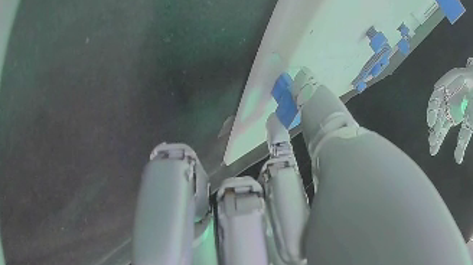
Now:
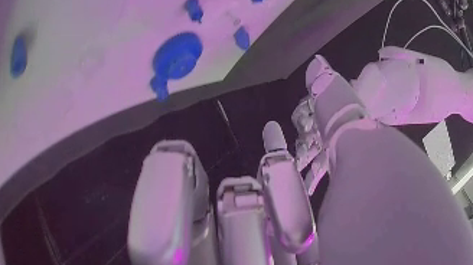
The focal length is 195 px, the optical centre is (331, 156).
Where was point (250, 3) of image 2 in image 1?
[410, 21]
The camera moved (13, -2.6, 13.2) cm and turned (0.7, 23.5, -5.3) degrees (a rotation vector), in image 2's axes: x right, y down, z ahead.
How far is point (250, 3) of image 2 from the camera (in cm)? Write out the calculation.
In image 1: (410, 21)
Lens distortion: too large to triangulate
Estimated depth ≈ 20.7 cm
